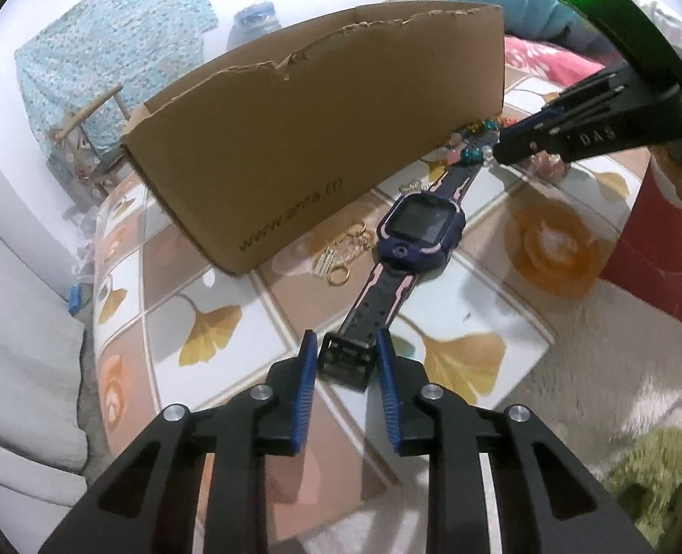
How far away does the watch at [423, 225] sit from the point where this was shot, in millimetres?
150 millimetres
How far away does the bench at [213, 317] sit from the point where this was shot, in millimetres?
170 millimetres
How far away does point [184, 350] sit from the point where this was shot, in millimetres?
160 millimetres
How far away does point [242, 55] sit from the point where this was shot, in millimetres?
248 millimetres
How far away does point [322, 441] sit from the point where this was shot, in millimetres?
114 millimetres
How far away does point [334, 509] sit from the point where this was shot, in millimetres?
94 millimetres
